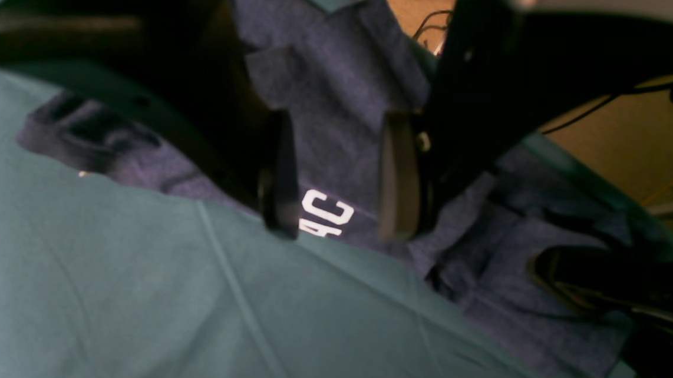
Prompt: Of the spot at pixel (540,138) and the spot at pixel (625,126), which lies nearer to the camera?
Response: Closer: the spot at pixel (540,138)

Prompt: Of the spot at pixel (356,21) and the spot at pixel (494,184), which lies nearer to the camera?
Response: Closer: the spot at pixel (356,21)

Prompt: Of the spot at pixel (331,45) and the spot at pixel (371,232), which lies nearer to the camera?
Response: Closer: the spot at pixel (331,45)

Prompt: please estimate depth for the spot at pixel (313,176)
Response: Roughly 21.1cm from the viewpoint.

Prompt: Roughly how far is the spot at pixel (494,184) from the spot at pixel (540,138) in the actual scene?
Response: Just about 5.2cm.

Prompt: If you stretched a string from the spot at pixel (313,176) straight to the spot at pixel (331,45), how long would it be?
Response: About 8.6cm.

